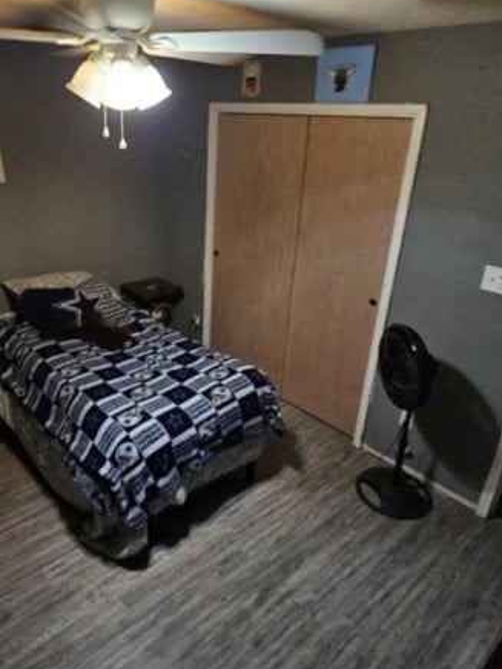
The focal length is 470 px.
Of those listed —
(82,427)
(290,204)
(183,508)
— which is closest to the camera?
(82,427)

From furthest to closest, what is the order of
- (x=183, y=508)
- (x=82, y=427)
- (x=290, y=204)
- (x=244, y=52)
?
(x=290, y=204) > (x=183, y=508) > (x=82, y=427) > (x=244, y=52)

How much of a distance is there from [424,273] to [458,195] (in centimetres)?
42

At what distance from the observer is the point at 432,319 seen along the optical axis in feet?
8.64

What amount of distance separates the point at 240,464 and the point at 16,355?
1443 mm

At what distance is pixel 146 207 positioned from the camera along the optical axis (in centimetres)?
371

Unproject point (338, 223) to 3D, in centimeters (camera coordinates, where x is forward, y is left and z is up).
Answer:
(287, -50, 67)

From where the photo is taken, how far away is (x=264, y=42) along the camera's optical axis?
1.54 meters

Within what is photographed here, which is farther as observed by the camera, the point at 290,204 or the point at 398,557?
the point at 290,204

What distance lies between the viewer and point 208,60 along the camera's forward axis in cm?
210

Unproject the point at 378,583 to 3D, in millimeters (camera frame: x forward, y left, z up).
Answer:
(2278, -560, -1130)

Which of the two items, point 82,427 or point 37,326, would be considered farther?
point 37,326

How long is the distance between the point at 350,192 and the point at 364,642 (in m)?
2.19

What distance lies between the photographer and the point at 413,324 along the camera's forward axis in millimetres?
2707

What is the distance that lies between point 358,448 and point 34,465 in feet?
6.57

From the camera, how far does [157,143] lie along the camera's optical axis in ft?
11.8

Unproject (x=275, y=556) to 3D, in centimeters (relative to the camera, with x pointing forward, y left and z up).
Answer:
(235, -10, -106)

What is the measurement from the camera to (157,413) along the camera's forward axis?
2201mm

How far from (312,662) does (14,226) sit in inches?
116

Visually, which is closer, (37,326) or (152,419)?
(152,419)

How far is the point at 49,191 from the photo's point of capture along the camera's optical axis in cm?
313

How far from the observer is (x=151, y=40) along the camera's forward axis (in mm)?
1517

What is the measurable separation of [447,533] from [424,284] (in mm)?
1283
